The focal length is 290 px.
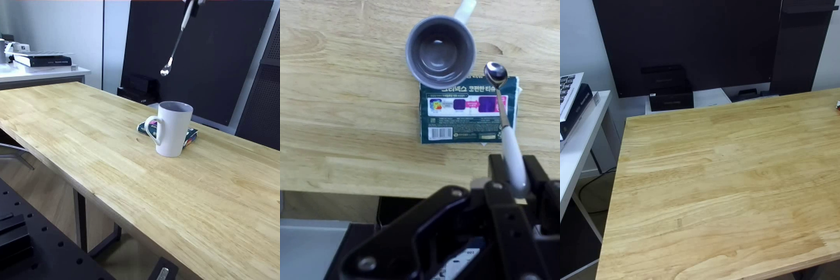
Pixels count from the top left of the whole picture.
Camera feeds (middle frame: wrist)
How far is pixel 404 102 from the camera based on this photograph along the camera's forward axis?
0.489m

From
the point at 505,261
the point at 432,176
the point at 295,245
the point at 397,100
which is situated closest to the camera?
the point at 505,261

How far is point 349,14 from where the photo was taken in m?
0.451

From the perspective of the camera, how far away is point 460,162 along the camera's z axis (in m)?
0.520

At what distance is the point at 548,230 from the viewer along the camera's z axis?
120mm

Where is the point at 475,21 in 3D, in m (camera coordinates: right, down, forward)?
(0.088, -0.188, 0.443)

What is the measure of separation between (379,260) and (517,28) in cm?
45.0

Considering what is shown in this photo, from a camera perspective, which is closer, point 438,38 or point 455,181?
point 438,38

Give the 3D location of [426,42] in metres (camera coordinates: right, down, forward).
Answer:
(0.011, -0.153, 0.449)

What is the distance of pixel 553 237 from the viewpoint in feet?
0.304

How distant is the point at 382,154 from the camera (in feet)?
1.706

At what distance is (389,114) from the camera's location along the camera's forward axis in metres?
0.496

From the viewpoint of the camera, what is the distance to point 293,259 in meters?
1.118

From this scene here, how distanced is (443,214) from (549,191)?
4.8 cm

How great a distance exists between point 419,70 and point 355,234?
1.070 meters

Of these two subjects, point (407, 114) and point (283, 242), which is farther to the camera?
point (283, 242)

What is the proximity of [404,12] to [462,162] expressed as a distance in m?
0.267

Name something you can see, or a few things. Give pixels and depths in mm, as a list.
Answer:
- spoon [509,138]: 168 mm
